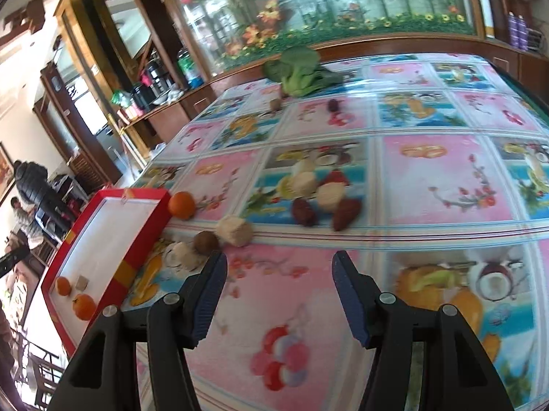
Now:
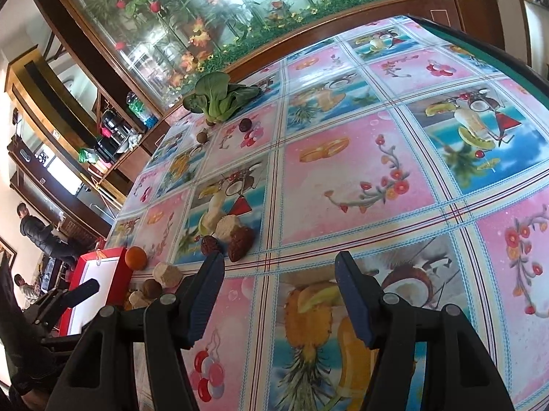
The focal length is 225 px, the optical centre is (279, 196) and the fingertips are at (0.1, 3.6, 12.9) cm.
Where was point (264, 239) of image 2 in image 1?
[369, 215]
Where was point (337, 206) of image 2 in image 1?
[441, 202]
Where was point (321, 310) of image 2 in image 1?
[431, 291]
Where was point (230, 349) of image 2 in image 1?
[325, 328]
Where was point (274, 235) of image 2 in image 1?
[381, 213]
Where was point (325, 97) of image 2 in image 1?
[417, 106]
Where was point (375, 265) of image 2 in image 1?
[474, 257]
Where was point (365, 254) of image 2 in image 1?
[466, 247]
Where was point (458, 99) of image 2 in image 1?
[527, 146]
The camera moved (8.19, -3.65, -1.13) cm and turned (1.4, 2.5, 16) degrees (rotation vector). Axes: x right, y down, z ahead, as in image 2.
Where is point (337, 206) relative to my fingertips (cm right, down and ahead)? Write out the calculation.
Same point in image 1: (441, 202)
Lens distortion: too large to triangulate
Estimated depth ≈ 17.1 cm
Right of the camera ≈ 4.6 cm
Down from the camera ≈ 0.8 cm
Offset = (right, down, depth) - fingertips = (4.6, 0.8, 17.1) - (0.1, 3.6, 12.9) = (4.5, -2.8, 4.2) cm
Would the fingertips close on that exact spot? no
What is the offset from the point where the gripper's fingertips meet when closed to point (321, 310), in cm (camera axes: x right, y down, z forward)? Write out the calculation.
Same point in image 1: (431, 291)
Lens distortion: too large to triangulate
Estimated depth ≈ 12.7 cm
Right of the camera ≈ 2.6 cm
Down from the camera ≈ 7.2 cm
Offset = (right, down, depth) - fingertips = (2.6, 7.2, 12.7) - (0.1, 3.6, 12.9) = (2.5, 3.6, -0.2) cm
Would the fingertips close on that exact spot? no
